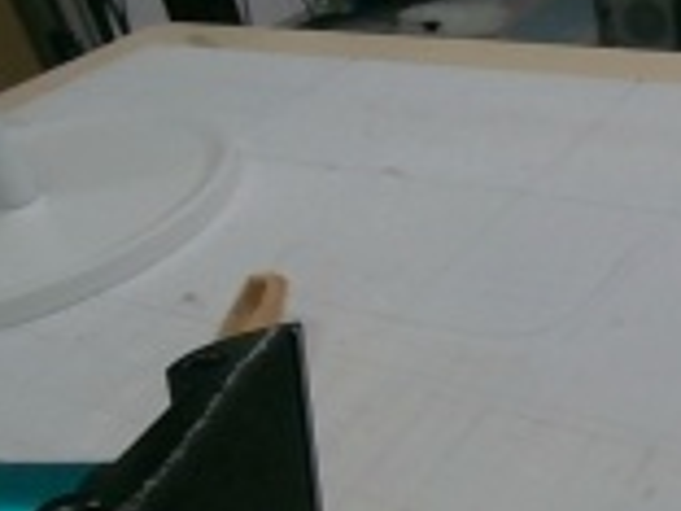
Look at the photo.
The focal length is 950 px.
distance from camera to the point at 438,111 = 527 millimetres.
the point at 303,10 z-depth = 2833 millimetres.
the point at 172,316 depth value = 406 millimetres.
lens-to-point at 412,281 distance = 383 millimetres.
